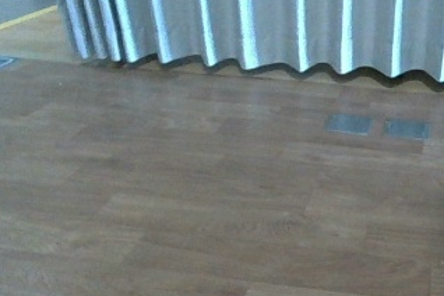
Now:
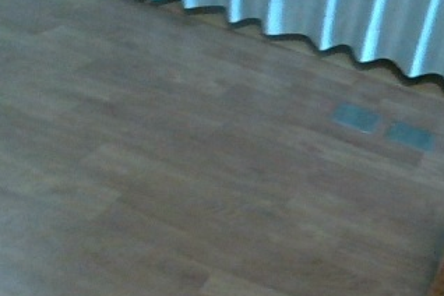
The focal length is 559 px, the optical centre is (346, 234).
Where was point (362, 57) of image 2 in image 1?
[342, 70]
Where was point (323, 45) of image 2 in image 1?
[302, 66]
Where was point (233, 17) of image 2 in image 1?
[210, 60]
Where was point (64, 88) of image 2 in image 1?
[66, 155]
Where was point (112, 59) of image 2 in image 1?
[104, 121]
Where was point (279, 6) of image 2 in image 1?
[252, 40]
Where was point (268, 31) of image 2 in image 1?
[246, 66]
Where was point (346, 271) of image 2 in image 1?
[379, 258]
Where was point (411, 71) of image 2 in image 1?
[391, 72]
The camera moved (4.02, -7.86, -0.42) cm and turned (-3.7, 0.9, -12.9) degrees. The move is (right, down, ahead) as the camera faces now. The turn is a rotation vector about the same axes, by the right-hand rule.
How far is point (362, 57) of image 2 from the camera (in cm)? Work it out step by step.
Same point in image 1: (342, 70)
Lens distortion: small
With the camera's turn undone = (342, 70) rotated by (3.7, -0.9, 12.9) degrees = (375, 33)
Shift in y = 33 - 57 = -24 px
Pixels from centre = 33 - 234 = -201 px
Depth = (focal length * move down - pixels from centre * move ahead) / shift = (559 * (-7.86) - (-201) * (-0.42)) / (-24) = (-4393.74 - 84.42) / (-24) = -4478.16 / (-24) = 186.6 cm
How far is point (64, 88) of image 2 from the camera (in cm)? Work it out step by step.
Same point in image 1: (66, 155)
Lens distortion: small
With the camera's turn undone = (66, 155) rotated by (3.7, -0.9, 12.9) degrees = (80, 54)
Shift in y = 54 - 88 = -34 px
Pixels from centre = 54 - 234 = -180 px
Depth = (focal length * move down - pixels from centre * move ahead) / shift = (559 * (-7.86) - (-180) * (-0.42)) / (-34) = (-4393.74 - 75.6) / (-34) = -4469.34 / (-34) = 131.5 cm
